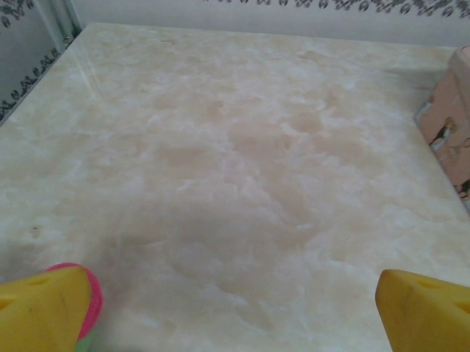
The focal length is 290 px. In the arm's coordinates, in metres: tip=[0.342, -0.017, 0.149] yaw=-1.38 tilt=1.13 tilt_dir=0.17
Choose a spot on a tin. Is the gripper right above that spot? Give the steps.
Tin: at (452, 125)
Where the gripper would land: (223, 348)
Error right in the image ≈ 0.222 m
Error up in the image ≈ 0.189 m
Image right, in the arm's axes = (cos(yaw), sin(yaw)) = (cos(-1.38), sin(-1.38)) = (0.190, -0.982)
Image up, in the arm's axes = (-sin(yaw), cos(yaw)) = (0.982, 0.190)
Move = error right × image right + error up × image up = 0.222 × (0.190, -0.982) + 0.189 × (0.982, 0.190) = (0.228, -0.182) m
Target = tip + move = (0.342, -0.017) + (0.228, -0.182) = (0.570, -0.199) m
Length of the move = √(0.228² + (-0.182)²) = 0.292 m
Lined up (within 0.02 m)? 0.292 ≥ 0.02, so no
